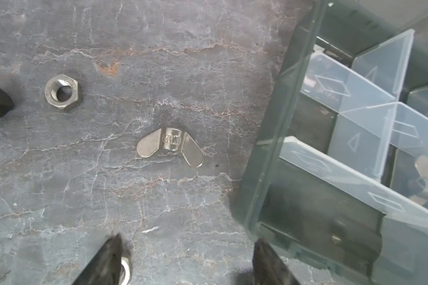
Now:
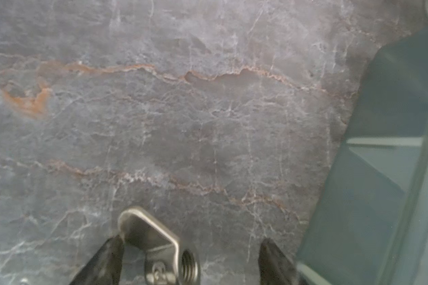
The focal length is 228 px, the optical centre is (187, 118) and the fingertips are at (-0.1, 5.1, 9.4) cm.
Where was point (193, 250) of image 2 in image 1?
[197, 140]
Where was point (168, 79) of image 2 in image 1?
[175, 53]
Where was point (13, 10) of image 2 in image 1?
[98, 27]
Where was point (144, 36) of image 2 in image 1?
[161, 33]
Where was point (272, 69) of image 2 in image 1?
[232, 43]
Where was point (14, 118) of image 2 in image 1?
[104, 77]
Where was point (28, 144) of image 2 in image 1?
[111, 88]
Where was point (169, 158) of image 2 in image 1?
[179, 93]
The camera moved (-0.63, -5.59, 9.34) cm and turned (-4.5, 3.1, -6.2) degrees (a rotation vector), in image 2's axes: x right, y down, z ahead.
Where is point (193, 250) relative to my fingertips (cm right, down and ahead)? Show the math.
Same point in image 1: (197, 140)
Lens distortion: small
Corrected for the turn = (197, 140) rotated by (4.5, -3.1, 6.2) degrees = (183, 122)
Disparity in y = 122 - 250 = -128 px
Pixels from centre = 122 - 118 = 4 px
Depth = (focal length * move down - pixels from centre * move ahead) / disparity = (228 * (-5.59) - 4 * 9.34) / (-128) = (-1274.52 - 37.36) / (-128) = -1311.88 / (-128) = 10.2 cm
Right of the camera: about 0.3 cm
Down from the camera: about 5.5 cm
From the fingertips = (right, down, depth) - fingertips = (0.3, 5.5, 10.2) - (-0.1, 5.1, 9.4) = (0.4, 0.4, 0.8) cm
Between the fingers? maybe
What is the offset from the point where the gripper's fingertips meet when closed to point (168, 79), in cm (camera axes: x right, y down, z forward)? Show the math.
Same point in image 1: (175, 53)
Lens distortion: small, but non-square pixels can throw off triangulation
Depth: about 10.9 cm
Right of the camera = (x - centre x) * depth / focal length = (168 - 187) * 10.9 / 228 = -0.9 cm
Down from the camera = (y - centre y) * depth / focal length = (79 - 118) * 10.9 / 228 = -1.9 cm
From the fingertips = (right, down, depth) - fingertips = (-0.9, -1.9, 10.9) - (-0.1, 5.1, 9.4) = (-0.8, -7.0, 1.5) cm
Between the fingers? no
